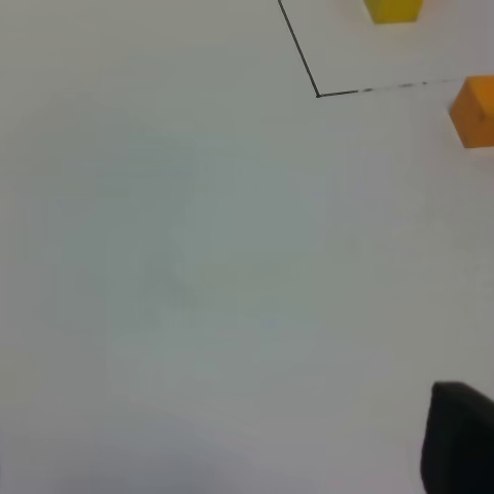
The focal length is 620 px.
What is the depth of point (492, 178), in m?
0.492
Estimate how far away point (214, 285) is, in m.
0.430
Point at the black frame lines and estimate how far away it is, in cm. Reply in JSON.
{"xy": [297, 46], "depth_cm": 56.6}
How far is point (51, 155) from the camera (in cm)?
48.7
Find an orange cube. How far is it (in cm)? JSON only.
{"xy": [488, 109], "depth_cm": 47.7}
